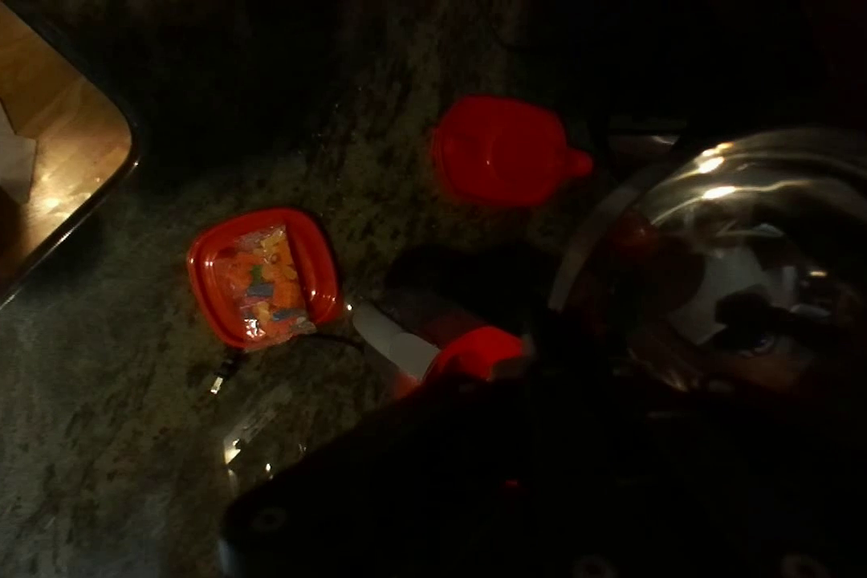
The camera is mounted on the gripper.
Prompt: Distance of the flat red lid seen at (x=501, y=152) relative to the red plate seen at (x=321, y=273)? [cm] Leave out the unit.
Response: 27.6

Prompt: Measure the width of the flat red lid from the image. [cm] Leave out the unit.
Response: 13.7

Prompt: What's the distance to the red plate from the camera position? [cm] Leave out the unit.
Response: 70.9

